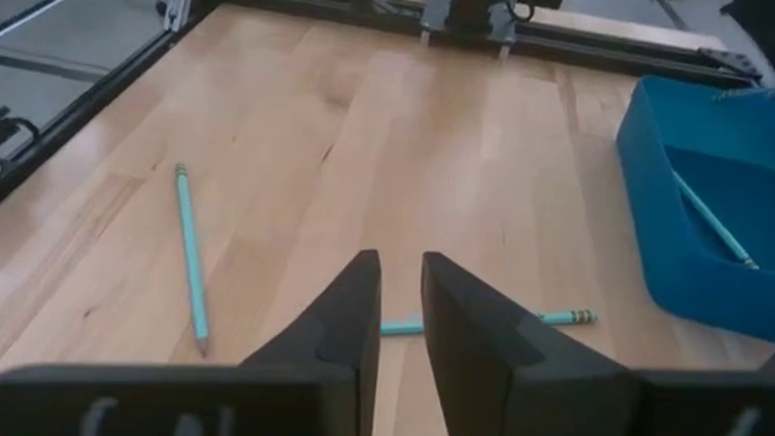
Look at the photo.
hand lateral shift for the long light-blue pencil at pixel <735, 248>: Right: 303 mm
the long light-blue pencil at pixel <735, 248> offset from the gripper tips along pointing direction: 246 mm
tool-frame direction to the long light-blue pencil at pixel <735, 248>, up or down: Down
